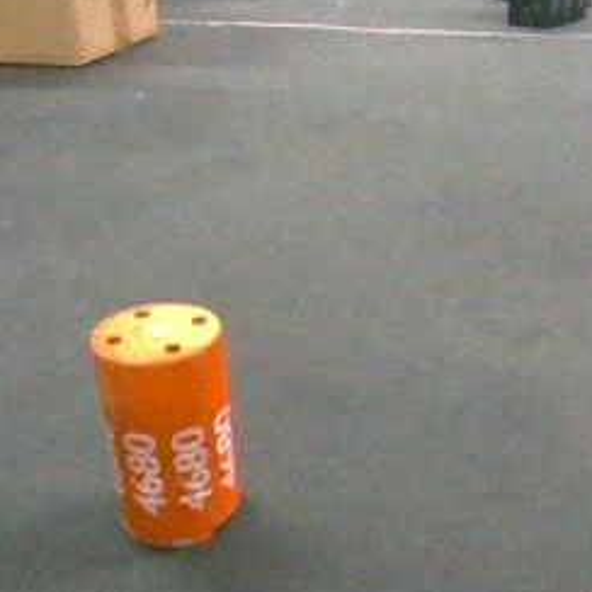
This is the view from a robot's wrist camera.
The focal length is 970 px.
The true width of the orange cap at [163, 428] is 4.3 centimetres.
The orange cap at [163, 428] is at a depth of 33.8 centimetres.
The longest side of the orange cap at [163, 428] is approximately 9.0 centimetres.
